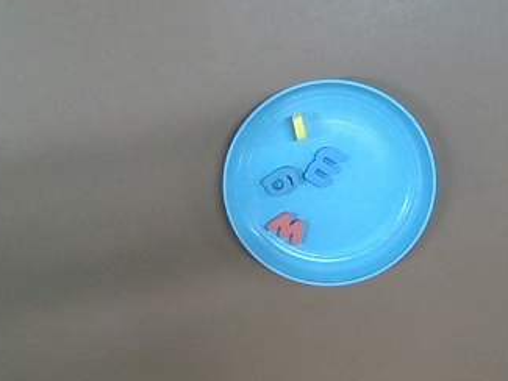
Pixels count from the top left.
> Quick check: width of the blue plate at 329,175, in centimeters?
19.7 cm
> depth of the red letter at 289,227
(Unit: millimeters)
587 mm
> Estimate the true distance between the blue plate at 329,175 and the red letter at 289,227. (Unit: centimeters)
6.3 cm
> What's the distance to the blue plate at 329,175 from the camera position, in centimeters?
57.9 cm
